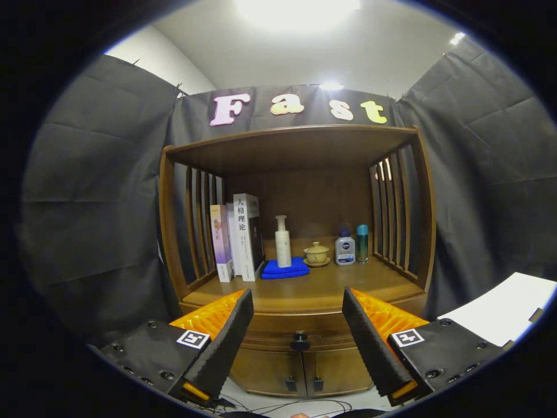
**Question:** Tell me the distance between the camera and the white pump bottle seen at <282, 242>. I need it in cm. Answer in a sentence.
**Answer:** The white pump bottle seen at <282, 242> appears at a camera distance of 55.1 cm.

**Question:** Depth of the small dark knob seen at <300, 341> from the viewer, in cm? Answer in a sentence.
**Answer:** Looking through the camera, the small dark knob seen at <300, 341> is about 25.4 cm away.

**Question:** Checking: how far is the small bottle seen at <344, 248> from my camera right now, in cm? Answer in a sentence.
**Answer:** The small bottle seen at <344, 248> has a depth from the camera of 53.1 cm.

